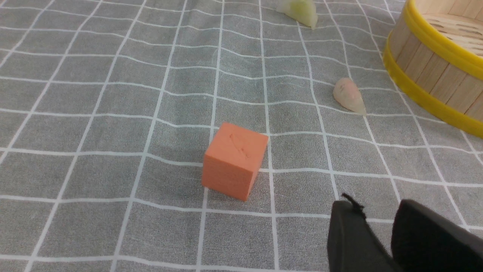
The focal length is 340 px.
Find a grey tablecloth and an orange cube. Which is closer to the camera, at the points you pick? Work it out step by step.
Grey tablecloth: pixel (94, 113), depth ≈ 27.3 cm
Orange cube: pixel (234, 160), depth ≈ 21.0 cm
Comparison: 21.0 < 27.3
Answer: orange cube
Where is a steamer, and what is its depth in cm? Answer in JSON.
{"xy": [434, 71], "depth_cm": 32.6}
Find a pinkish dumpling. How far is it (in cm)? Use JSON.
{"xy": [349, 96], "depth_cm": 33.4}
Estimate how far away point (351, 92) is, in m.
0.337
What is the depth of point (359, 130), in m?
0.303
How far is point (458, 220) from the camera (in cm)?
24.9
